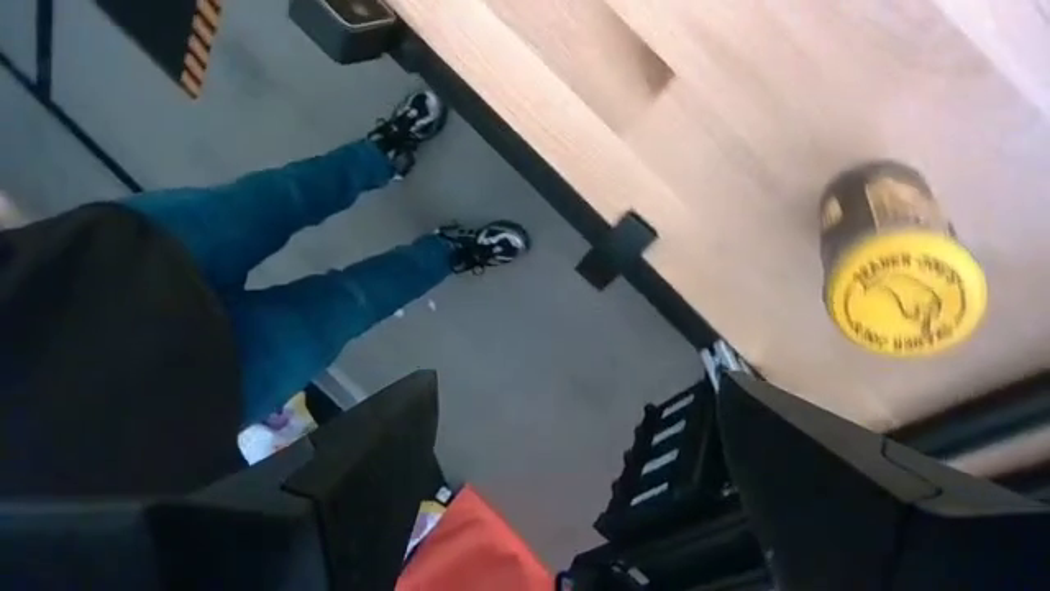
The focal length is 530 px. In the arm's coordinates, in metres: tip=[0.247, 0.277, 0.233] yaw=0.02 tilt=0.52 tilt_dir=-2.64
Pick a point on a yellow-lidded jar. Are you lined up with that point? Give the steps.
Yellow-lidded jar: at (906, 288)
Going straight down, the gripper lands at: (742, 115)
Gap right in the picture ~ 0.077 m
Gap up in the picture ~ -0.027 m
Picture right, in the arm's axes = (cos(yaw), sin(yaw)) = (cos(0.02), sin(0.02)) = (1.000, 0.020)
Picture up, in the arm's axes = (-sin(yaw), cos(yaw)) = (-0.020, 1.000)
Move = gap right * picture right + gap up * picture up = 0.077 * (1.000, 0.020) + (-0.027) * (-0.020, 1.000) = (0.078, -0.025) m
Target = tip + move = (0.247, 0.277) + (0.078, -0.025) = (0.325, 0.252) m
Distance to move = sqrt(0.078**2 + (-0.025)**2) = 0.082 m
Lined up (within 0.02 m)? 0.082 >= 0.02, so no
